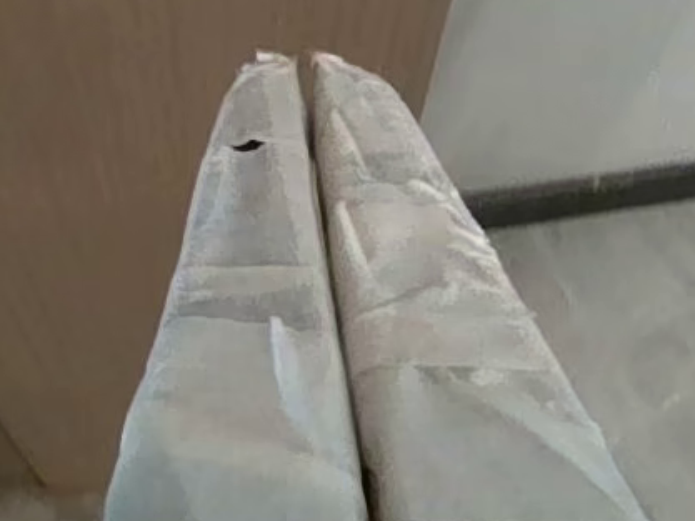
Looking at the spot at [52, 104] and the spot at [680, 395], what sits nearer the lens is the spot at [52, 104].
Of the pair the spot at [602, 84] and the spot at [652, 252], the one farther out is the spot at [652, 252].
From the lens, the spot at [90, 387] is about 53.8 centimetres away.
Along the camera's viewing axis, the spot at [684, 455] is 78.0 centimetres out.
